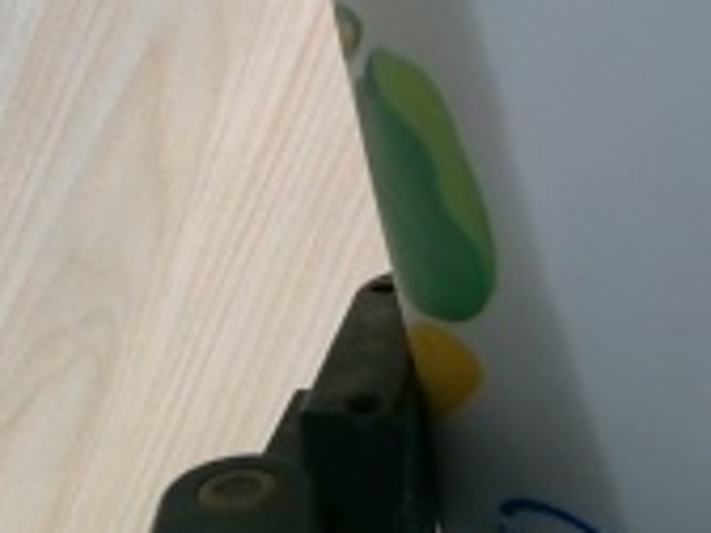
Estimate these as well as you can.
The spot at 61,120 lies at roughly 22.1 centimeters from the camera.
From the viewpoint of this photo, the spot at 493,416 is 7.9 centimeters away.
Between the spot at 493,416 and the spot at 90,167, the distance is 17.5 centimeters.
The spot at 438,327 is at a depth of 7.9 centimeters.
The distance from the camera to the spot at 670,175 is 5.9 centimeters.
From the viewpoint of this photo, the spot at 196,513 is 7.0 centimeters away.
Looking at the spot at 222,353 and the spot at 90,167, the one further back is the spot at 222,353.
